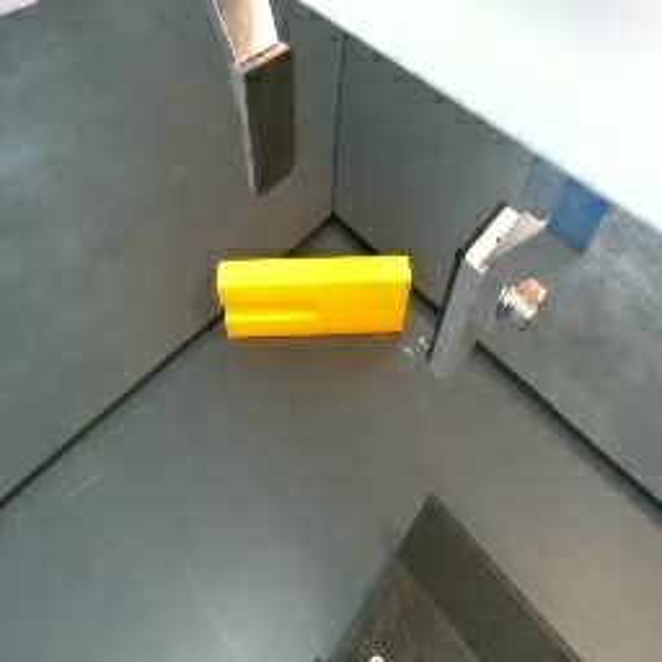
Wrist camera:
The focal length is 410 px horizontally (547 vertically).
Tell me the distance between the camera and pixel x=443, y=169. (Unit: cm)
approximately 35.4 cm
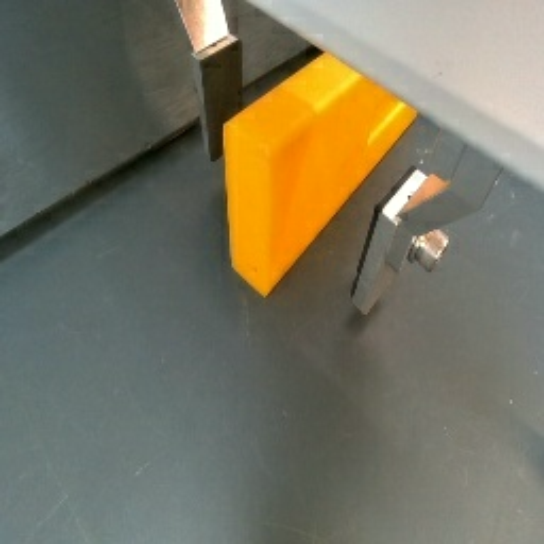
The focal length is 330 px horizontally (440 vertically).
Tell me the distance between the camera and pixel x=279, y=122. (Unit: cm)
approximately 10.8 cm
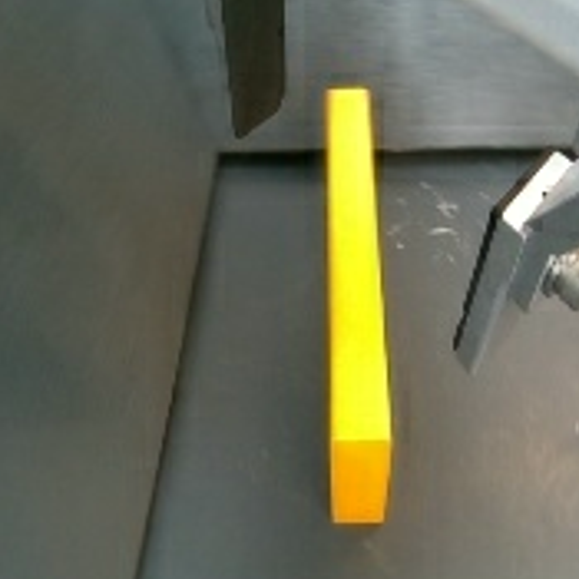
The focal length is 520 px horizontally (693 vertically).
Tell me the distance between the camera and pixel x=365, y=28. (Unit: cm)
approximately 30.1 cm
